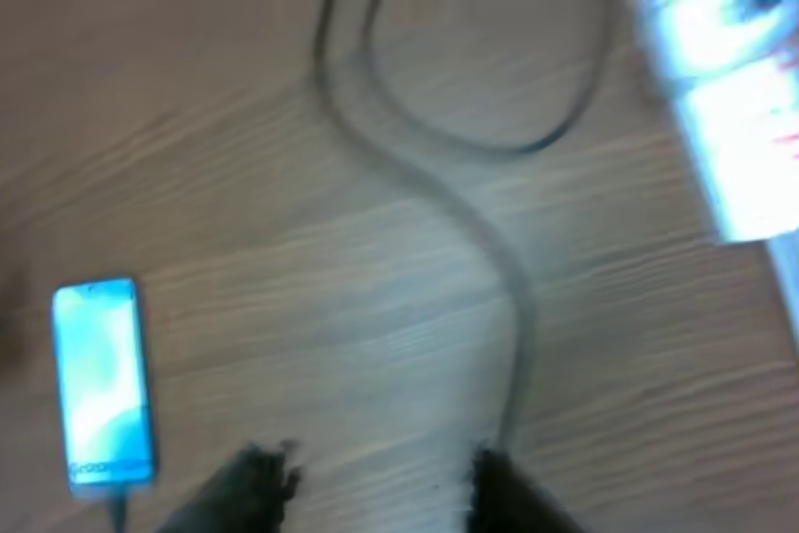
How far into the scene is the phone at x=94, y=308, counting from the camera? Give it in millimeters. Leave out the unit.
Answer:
403
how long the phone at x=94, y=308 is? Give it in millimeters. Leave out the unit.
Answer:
162
